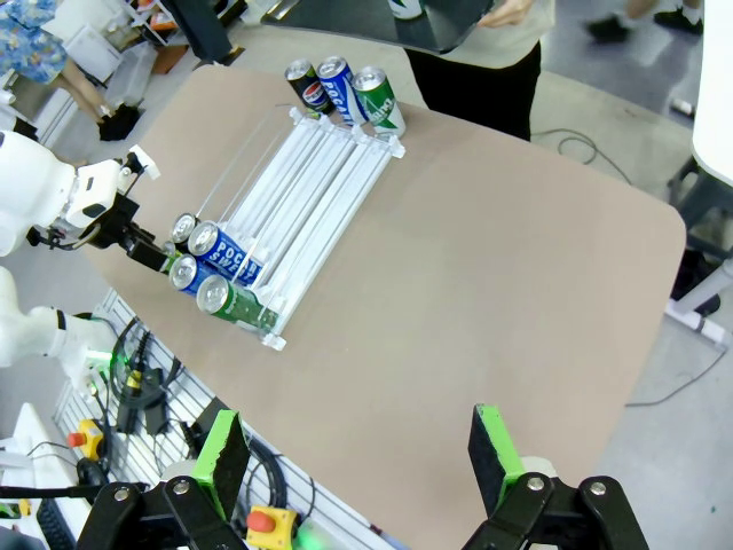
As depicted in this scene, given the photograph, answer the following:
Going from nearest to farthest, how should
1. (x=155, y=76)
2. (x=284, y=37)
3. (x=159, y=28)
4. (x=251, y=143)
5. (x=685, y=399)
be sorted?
(x=251, y=143), (x=685, y=399), (x=284, y=37), (x=159, y=28), (x=155, y=76)

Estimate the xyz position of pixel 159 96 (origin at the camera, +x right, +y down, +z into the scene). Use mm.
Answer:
(-1544, -1399, 2609)

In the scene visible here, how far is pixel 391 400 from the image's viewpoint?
545mm

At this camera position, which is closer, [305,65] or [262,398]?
[262,398]

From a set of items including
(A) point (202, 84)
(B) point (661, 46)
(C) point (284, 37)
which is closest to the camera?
(A) point (202, 84)

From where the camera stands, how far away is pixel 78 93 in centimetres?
220.6

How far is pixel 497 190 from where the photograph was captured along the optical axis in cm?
58.8

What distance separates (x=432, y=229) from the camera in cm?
60.2

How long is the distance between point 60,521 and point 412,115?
49.09 inches

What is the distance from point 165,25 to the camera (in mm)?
2512

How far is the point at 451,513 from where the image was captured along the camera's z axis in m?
0.473

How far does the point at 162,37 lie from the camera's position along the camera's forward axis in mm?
2785

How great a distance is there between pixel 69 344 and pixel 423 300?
32.15 inches

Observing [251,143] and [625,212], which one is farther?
[251,143]

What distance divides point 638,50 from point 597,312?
1.915m

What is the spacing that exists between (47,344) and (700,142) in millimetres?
1362

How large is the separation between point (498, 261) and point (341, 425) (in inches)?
12.34

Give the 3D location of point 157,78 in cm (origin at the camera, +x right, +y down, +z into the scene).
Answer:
(-167.4, -164.6, 274.0)

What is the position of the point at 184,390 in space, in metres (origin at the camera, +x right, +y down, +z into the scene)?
(-0.400, 0.229, 0.834)

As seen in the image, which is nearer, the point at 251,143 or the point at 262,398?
the point at 262,398

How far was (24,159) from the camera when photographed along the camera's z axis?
0.354 m

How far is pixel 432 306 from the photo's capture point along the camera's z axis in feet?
1.864

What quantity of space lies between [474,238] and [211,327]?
45.2cm
